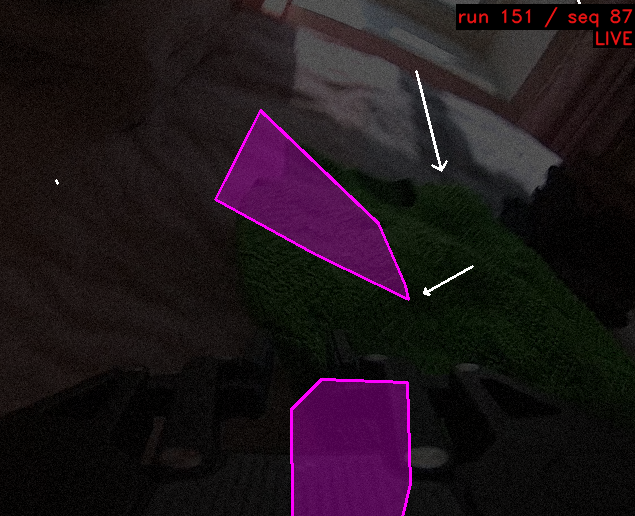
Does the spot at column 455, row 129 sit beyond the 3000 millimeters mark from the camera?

no

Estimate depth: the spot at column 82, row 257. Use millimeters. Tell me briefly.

The depth is 512 millimeters.

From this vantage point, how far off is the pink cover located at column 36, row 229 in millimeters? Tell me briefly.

About 500 millimeters.

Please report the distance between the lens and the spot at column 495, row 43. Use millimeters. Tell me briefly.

About 2192 millimeters.

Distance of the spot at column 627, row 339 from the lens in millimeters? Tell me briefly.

It's roughly 807 millimeters from the lens.

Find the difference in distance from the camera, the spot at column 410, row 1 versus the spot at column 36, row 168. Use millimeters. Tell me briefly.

1686 millimeters more distance.

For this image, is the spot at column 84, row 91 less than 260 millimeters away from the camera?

no

